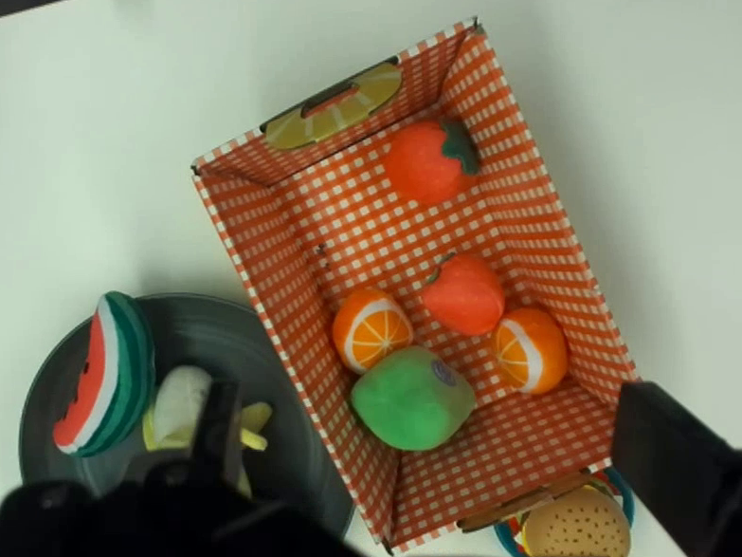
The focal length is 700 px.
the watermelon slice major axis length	111 millimeters
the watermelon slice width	49 millimeters
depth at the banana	474 millimeters
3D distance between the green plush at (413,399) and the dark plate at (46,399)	273 millimeters
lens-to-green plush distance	424 millimeters
